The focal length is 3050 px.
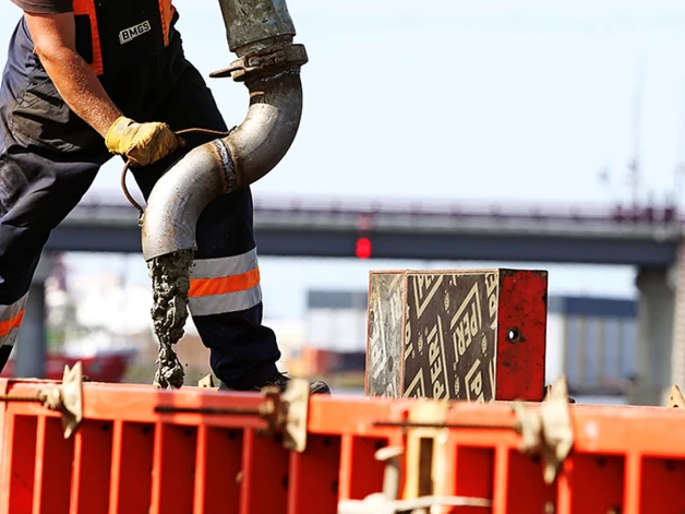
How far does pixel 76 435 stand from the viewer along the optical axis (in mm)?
8922

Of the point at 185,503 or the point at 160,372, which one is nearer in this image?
the point at 185,503

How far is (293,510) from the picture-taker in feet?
25.9

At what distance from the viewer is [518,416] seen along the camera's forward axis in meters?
7.05

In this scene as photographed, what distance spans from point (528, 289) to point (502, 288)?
0.56 ft

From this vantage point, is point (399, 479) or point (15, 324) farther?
point (15, 324)

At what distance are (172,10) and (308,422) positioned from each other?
4.23 m

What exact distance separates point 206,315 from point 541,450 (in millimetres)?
4471

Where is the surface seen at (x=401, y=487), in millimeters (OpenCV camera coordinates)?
(148, 573, 7582)

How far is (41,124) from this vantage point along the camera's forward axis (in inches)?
444

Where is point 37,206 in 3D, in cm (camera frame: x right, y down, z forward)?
(-112, -18, 1114)

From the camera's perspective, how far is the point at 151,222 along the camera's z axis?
1050 cm

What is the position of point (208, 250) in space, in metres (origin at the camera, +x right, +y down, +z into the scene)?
(-0.50, -0.02, 11.41)

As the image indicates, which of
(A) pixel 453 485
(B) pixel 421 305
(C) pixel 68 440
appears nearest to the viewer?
(A) pixel 453 485

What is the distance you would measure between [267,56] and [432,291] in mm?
1054

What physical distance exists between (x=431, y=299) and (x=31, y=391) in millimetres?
2348

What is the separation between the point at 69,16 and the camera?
10.7m

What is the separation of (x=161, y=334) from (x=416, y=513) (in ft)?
11.1

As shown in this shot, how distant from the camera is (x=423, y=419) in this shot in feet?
24.3

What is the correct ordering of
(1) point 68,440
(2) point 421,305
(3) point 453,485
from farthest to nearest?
1. (2) point 421,305
2. (1) point 68,440
3. (3) point 453,485

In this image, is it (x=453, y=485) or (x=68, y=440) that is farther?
(x=68, y=440)

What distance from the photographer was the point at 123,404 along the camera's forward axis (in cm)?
863

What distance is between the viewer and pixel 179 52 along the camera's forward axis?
11860 mm
